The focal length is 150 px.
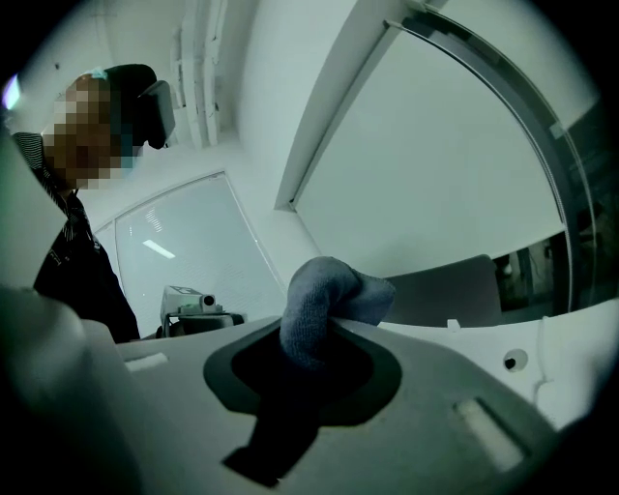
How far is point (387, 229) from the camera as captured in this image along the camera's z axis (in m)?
0.62

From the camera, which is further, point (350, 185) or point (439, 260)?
point (350, 185)

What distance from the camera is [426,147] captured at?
0.35 m

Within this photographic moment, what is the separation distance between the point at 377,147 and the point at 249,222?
3.461 ft

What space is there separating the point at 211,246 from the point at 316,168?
0.95 metres

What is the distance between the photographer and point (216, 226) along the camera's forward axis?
1074 mm

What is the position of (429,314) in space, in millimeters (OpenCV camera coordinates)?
(416, 237, 388)

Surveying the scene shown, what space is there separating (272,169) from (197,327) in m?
1.07

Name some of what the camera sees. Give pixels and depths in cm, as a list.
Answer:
- cloth [329, 295]: 10.2 cm

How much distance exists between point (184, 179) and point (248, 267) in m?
1.05

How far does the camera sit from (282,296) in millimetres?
1085

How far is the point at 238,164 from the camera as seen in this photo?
4.234 feet

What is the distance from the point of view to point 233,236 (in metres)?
1.11

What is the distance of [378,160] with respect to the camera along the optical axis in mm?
509

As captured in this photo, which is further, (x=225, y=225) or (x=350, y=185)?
(x=225, y=225)

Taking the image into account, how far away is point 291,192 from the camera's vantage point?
1.15m

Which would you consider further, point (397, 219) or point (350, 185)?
point (350, 185)

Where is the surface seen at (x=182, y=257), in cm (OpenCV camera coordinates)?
(-94.7, 9.2, 90.3)
